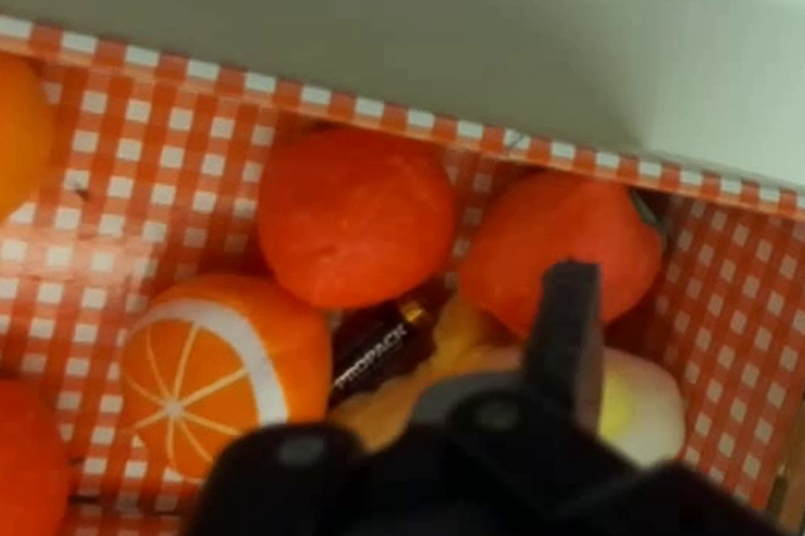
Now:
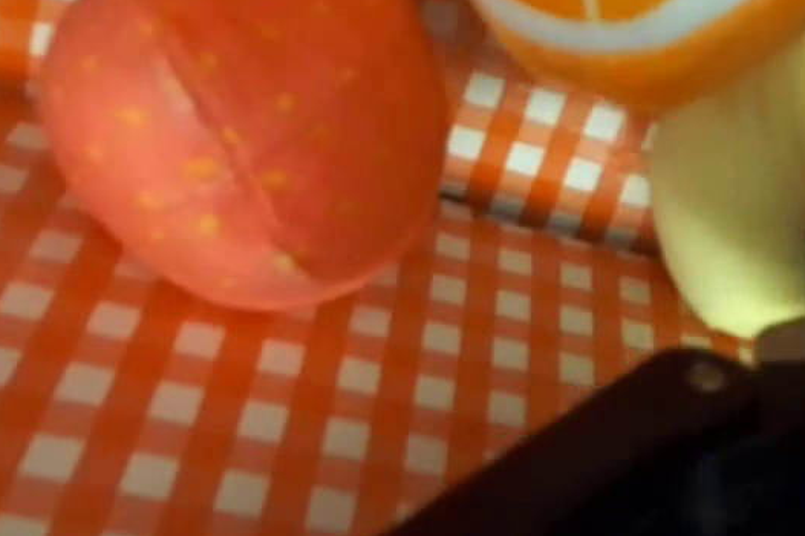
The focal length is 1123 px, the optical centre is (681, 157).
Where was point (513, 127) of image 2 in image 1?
[125, 453]
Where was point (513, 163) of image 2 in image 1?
[129, 472]
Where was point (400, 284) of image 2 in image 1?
out of view
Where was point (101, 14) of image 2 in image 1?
out of view
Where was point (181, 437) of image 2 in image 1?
out of view
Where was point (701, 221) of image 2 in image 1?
hidden
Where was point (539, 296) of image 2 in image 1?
out of view
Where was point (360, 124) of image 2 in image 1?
[5, 499]
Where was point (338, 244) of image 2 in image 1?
out of view
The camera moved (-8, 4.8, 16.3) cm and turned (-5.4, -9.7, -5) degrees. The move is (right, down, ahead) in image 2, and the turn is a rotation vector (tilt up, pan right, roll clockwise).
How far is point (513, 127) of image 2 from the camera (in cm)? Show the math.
In image 1: (125, 453)
Lens distortion: small
Corrected for the turn = (125, 453) rotated by (5.4, 9.7, 5) degrees = (336, 289)
Shift in x = 336 - 513 = -177 px
Pixels from centre = 336 - 681 = -345 px
Depth = (focal length * move right - pixels from centre * move ahead) / shift = (1123 * (-8) - (-345) * 16.3) / (-177) = (-8984 - (-5623.5)) / (-177) = -3360.5 / (-177) = 19.0 cm
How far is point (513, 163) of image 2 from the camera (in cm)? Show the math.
In image 1: (129, 472)
Lens distortion: small
Corrected for the turn = (129, 472) rotated by (5.4, 9.7, 5) degrees = (338, 307)
Shift in x = 338 - 513 = -175 px
Pixels from centre = 338 - 681 = -343 px
Depth = (focal length * move right - pixels from centre * move ahead) / shift = (1123 * (-8) - (-343) * 16.3) / (-175) = (-8984 - (-5590.9)) / (-175) = -3393.1 / (-175) = 19.4 cm
